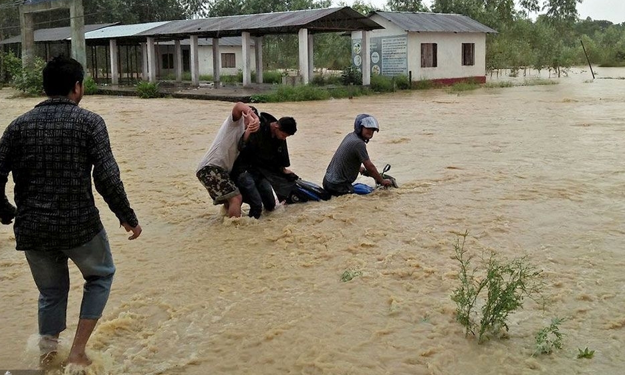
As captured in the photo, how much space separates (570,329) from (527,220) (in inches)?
111

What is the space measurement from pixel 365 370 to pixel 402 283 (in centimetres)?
153

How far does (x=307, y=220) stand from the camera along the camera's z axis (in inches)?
285

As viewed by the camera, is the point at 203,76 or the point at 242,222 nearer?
the point at 242,222

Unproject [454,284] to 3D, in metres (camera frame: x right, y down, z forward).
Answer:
(1.12, 0.76, 5.24)

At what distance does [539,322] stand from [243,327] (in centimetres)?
200

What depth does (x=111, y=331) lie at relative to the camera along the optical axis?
4508mm

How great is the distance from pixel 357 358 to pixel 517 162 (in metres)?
7.36

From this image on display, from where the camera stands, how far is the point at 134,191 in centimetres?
926

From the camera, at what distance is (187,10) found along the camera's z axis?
177 ft

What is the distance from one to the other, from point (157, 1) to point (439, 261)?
163ft

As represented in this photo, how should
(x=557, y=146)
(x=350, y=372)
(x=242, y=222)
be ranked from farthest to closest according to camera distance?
1. (x=557, y=146)
2. (x=242, y=222)
3. (x=350, y=372)

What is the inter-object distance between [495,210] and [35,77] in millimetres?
25709

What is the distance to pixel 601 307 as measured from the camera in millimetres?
4745

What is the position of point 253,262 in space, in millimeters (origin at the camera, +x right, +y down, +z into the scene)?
(-538, 676, 6016)

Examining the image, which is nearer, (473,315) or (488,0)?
(473,315)

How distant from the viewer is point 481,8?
45845 millimetres

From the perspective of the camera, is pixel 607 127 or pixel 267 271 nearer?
pixel 267 271

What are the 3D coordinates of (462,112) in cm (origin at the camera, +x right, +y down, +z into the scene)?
(437, -218, 1951)

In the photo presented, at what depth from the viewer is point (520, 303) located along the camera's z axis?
430cm

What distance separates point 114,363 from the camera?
4036mm

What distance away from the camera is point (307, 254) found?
20.3 feet

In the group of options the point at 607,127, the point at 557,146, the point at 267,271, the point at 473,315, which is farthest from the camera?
the point at 607,127
